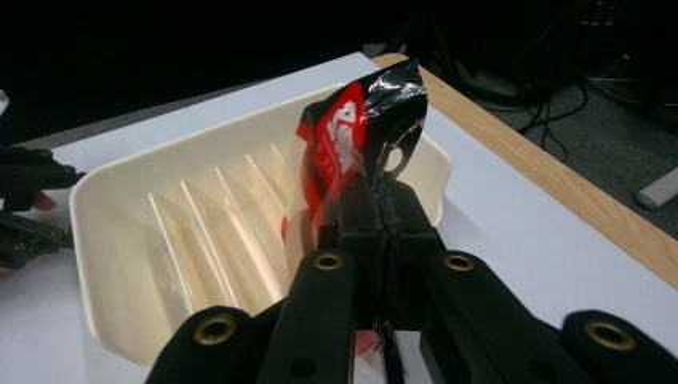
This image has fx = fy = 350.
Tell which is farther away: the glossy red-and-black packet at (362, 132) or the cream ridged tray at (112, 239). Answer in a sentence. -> Between the glossy red-and-black packet at (362, 132) and the cream ridged tray at (112, 239), the more distant from the lens is the cream ridged tray.
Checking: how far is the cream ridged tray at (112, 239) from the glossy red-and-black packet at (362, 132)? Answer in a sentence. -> Between the cream ridged tray at (112, 239) and the glossy red-and-black packet at (362, 132), the distance is 22.3 cm.
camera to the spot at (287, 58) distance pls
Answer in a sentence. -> In camera coordinates, the spot at (287, 58) has a depth of 145.8 cm.
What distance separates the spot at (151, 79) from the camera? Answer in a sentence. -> Relative to the camera, the spot at (151, 79) sits at a depth of 124.5 cm.
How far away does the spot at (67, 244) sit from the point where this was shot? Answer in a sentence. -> The depth of the spot at (67, 244) is 25.6 cm.
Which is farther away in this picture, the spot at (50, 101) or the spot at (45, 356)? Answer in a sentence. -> When the spot at (50, 101) and the spot at (45, 356) are compared by camera distance, the farther is the spot at (50, 101).
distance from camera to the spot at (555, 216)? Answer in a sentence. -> As far as I can tell, the spot at (555, 216) is 33.2 cm from the camera.
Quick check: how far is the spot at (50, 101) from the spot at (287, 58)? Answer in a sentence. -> The direct distance between the spot at (50, 101) and the spot at (287, 58) works out to 84.2 cm.
